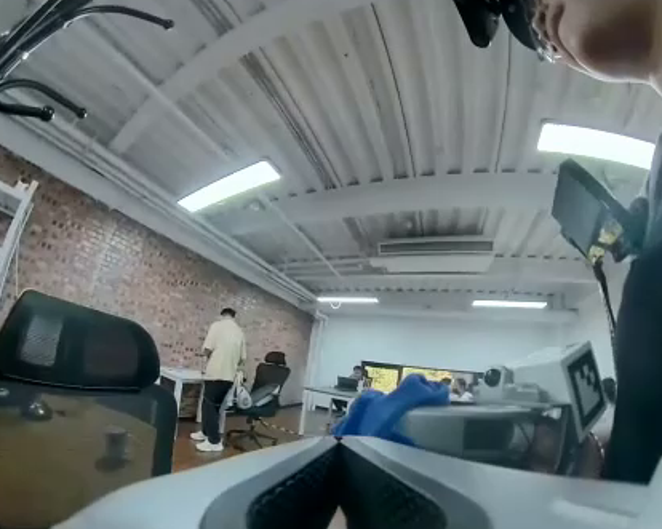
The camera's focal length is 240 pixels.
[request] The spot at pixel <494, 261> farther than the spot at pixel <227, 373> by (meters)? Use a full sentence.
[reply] The spot at pixel <494, 261> is more remote from the camera than the spot at pixel <227, 373> by 1.02 metres.
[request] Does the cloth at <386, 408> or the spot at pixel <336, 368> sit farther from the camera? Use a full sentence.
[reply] Of the cloth at <386, 408> and the spot at pixel <336, 368>, the more distant from the viewpoint is the spot at pixel <336, 368>.
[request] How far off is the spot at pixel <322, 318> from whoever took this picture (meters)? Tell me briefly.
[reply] The depth of the spot at pixel <322, 318> is 5.05 metres.
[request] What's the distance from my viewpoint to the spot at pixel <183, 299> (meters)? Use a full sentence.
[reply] The distance between the lens and the spot at pixel <183, 299> is 2.91 metres.
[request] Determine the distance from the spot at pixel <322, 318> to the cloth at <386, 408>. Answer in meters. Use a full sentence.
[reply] The cloth at <386, 408> lies at a distance from the spot at pixel <322, 318> of about 5.03 metres.
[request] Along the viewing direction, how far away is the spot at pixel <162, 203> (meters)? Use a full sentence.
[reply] Relative to the camera, the spot at pixel <162, 203> sits at a depth of 2.43 metres.
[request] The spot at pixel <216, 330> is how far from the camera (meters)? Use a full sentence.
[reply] In this image, the depth of the spot at pixel <216, 330> is roughly 2.44 metres.
